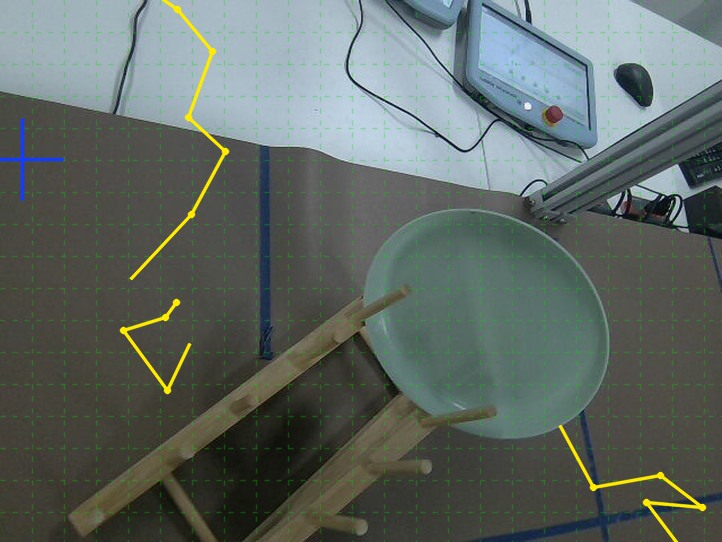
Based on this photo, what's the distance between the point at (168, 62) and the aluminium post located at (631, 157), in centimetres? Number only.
55.5

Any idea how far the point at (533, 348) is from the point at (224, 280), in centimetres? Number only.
28.1

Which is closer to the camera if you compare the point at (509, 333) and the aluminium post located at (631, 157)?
point at (509, 333)

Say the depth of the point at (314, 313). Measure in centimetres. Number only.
51.2

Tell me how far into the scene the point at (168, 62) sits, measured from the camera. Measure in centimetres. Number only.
64.4

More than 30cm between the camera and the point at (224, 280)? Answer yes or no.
Yes

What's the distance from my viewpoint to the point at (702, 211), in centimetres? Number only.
106.8

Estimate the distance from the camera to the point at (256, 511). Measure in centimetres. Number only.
43.2

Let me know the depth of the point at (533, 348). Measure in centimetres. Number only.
45.2

